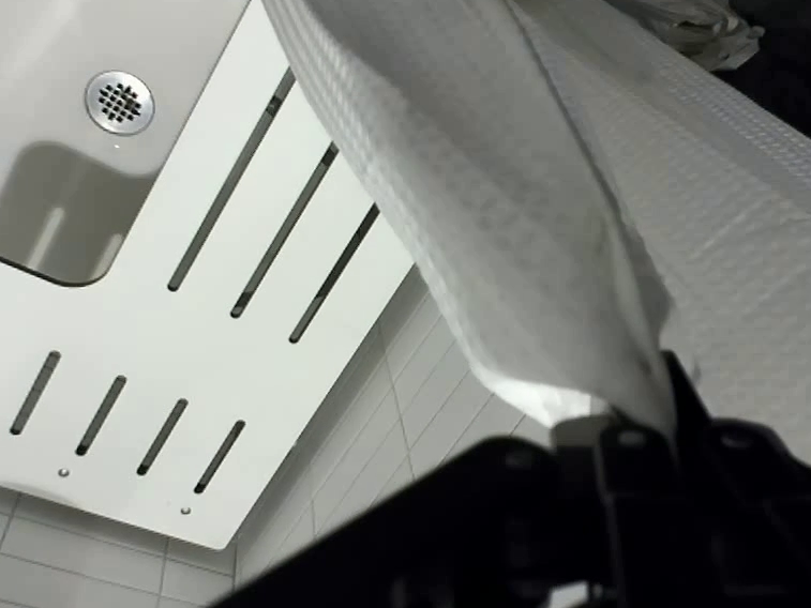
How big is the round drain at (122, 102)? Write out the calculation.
Real size ≈ 11.2 cm
Edges: (86, 102), (153, 102)
Apparent size = 153 - 86 = 67 px
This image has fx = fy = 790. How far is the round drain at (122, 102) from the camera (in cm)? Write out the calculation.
Distance from the camera = focal length · real size / apparent size = 790 · 11.2 / 67 = 132.1 cm
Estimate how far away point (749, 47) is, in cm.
120.9
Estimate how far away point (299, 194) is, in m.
1.038
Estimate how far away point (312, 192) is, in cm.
104.5
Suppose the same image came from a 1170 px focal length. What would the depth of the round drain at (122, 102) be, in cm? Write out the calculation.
Distance from the camera = focal length · real size / apparent size = 1170 · 11.2 / 67 = 195.6 cm
